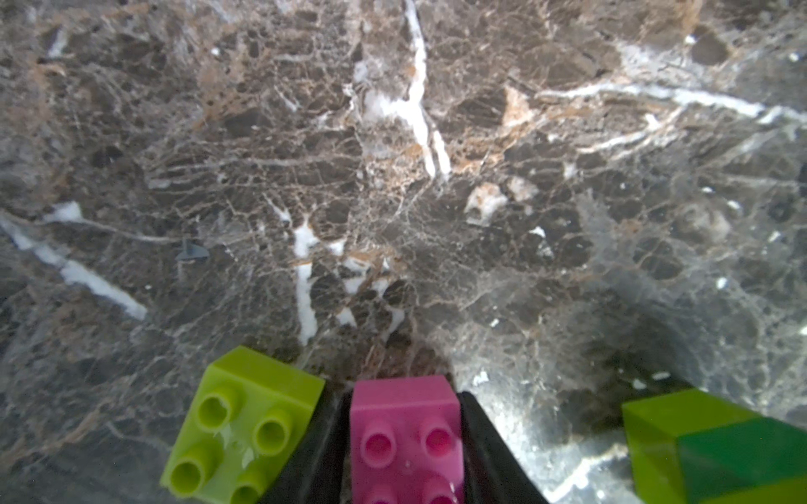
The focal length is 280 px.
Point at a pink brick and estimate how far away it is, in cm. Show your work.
Location: (406, 436)
Edges: (349, 439), (462, 439)
Apparent size = 462 - 349 = 113 px
Real size ≈ 3.1 cm
Distance = focal length × real size / apparent size = 280 × 3.1 / 113 = 7.7 cm
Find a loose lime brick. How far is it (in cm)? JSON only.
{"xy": [240, 428], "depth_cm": 7.5}
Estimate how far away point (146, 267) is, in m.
0.09
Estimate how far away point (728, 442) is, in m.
0.08
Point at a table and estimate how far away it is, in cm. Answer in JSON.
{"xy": [394, 174], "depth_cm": 10.2}
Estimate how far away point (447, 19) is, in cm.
10.7
